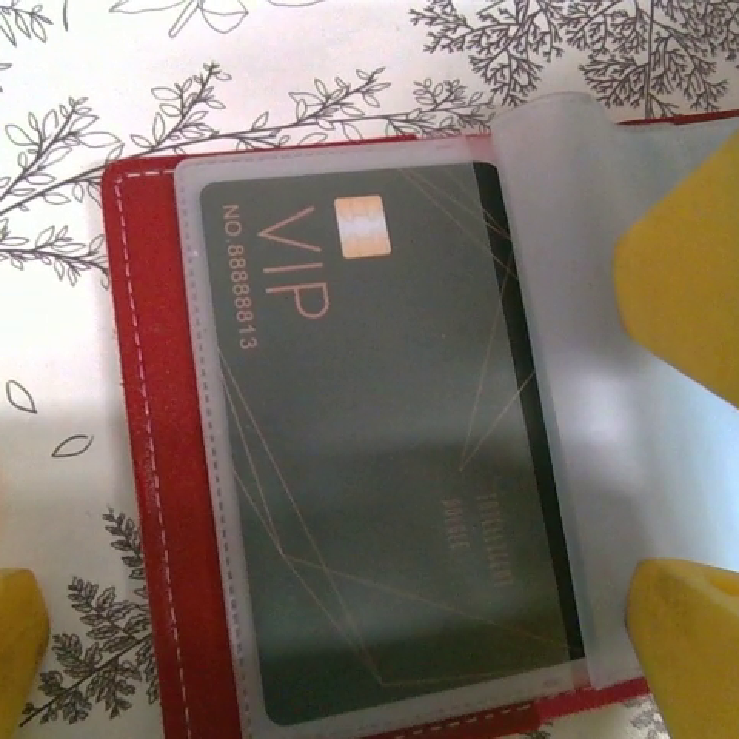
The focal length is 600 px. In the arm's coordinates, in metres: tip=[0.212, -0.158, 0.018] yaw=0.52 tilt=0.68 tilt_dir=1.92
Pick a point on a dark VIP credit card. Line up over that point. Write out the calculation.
Dark VIP credit card: pixel (402, 527)
Spot straight below the gripper: (335, 590)
Error right in the picture ≈ 0.011 m
Error up in the picture ≈ 0.009 m
Picture right, in the arm's axes = (cos(yaw), sin(yaw)) = (cos(0.52), sin(0.52)) = (0.868, 0.497)
Picture up, in the arm's axes = (-sin(yaw), cos(yaw)) = (-0.497, 0.868)
Move = error right * picture right + error up * picture up = 0.011 * (0.868, 0.497) + 0.009 * (-0.497, 0.868) = (0.005, 0.013) m
New position = tip + move = (0.212, -0.158) + (0.005, 0.013) = (0.217, -0.145) m
Length of the move = sqrt(0.005^2 + 0.013^2) = 0.014 m
Lined up already (within 0.02 m)? 0.014 < 0.02, so yes
